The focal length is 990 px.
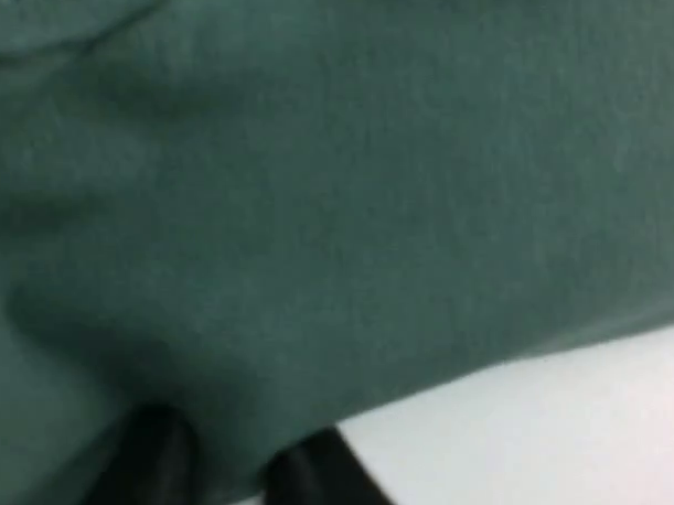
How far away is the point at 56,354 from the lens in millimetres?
104

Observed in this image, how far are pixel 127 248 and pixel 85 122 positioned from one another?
0.014m

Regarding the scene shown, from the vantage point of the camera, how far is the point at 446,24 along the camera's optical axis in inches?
3.83

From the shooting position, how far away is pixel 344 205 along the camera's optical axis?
10.2 cm

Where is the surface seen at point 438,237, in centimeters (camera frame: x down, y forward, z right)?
(-0.2, 10.5, 1.0)

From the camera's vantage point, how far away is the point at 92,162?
0.096 metres

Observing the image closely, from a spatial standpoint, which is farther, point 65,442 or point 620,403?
point 620,403

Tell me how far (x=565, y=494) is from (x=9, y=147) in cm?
8.9

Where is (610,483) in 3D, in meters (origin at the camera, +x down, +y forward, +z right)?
(0.031, 0.141, 0.036)

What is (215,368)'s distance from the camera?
0.104 meters

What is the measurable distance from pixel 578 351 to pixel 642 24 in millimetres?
47

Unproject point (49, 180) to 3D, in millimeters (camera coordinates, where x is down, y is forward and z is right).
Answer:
(-7, 96, -28)

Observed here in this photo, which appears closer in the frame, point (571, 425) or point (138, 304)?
point (138, 304)

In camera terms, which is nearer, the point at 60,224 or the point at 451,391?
the point at 60,224

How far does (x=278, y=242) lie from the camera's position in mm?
102

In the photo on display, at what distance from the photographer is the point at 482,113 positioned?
0.331 feet

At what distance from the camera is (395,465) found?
0.447 ft

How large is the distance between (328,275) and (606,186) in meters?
0.030

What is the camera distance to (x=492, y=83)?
0.100 m

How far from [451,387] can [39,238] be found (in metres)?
0.059
